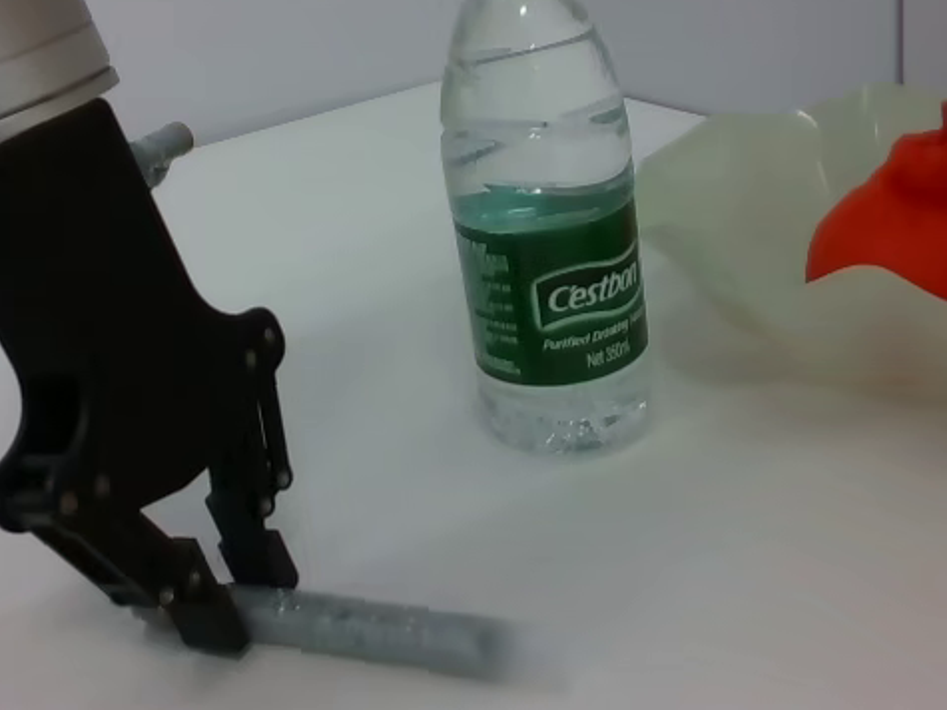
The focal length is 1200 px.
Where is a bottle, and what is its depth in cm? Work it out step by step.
Location: (537, 144)
Edges: (447, 187), (630, 157)
Size in the image = sqrt((630 - 447)^2 + (187 - 157)^2) = 185 px
Real size: about 5.8 cm
Distance from the camera = focal length * real size / size in the image = 1200 * 5.8 / 185 = 37.6 cm
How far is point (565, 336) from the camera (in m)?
0.385
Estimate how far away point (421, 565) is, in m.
0.368
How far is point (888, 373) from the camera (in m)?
0.403
